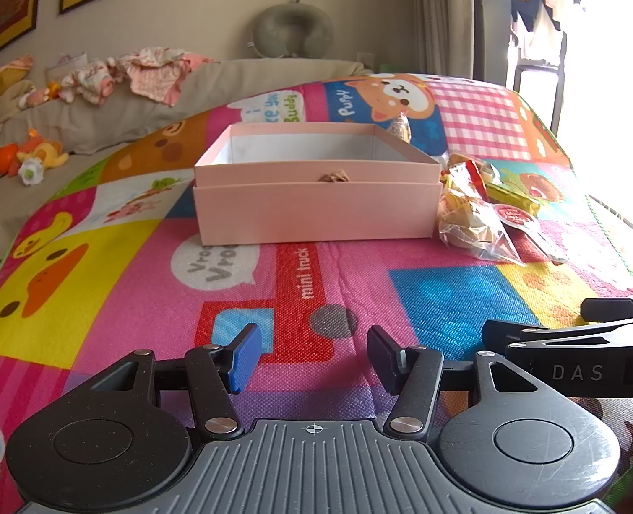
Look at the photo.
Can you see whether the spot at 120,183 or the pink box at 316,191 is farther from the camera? the spot at 120,183
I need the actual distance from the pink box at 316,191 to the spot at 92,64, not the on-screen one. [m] 1.338 m
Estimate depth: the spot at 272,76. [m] 0.987 m
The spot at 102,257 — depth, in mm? 226 mm
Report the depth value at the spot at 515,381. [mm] 73 mm
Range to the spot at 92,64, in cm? 85.6 cm
